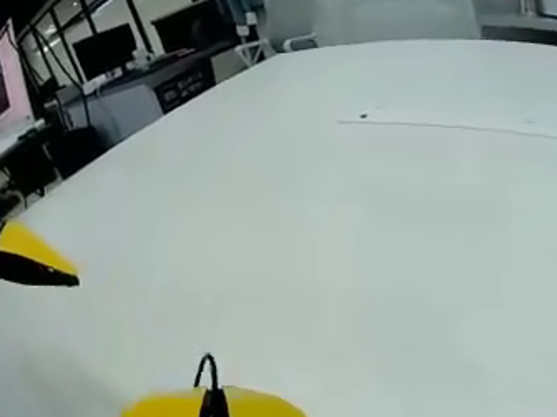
The surface at [183, 250] and the surface at [330, 279] sit about 13.4 cm from each other.
Out of the surface at [183, 250] and the surface at [59, 12], the one further from the camera is the surface at [59, 12].
The surface at [361, 382] and the surface at [125, 88] are 225.0 cm apart.
From the look of it, the surface at [446, 243] is 22.6 cm from the camera.
